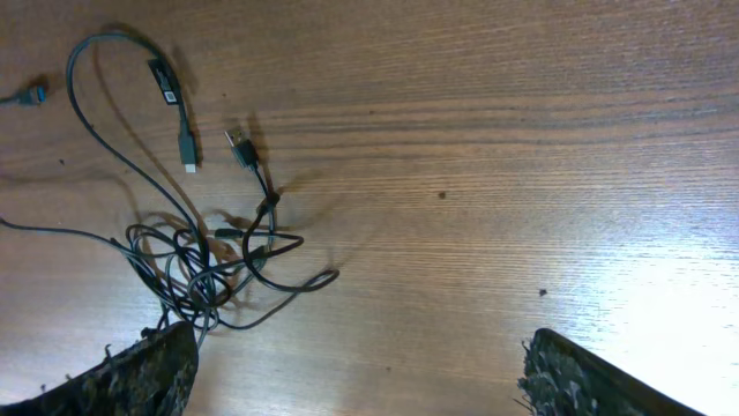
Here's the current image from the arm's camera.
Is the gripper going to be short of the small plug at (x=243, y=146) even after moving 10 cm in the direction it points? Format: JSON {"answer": true}
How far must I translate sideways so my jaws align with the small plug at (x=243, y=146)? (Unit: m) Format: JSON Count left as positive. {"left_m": 0.093}
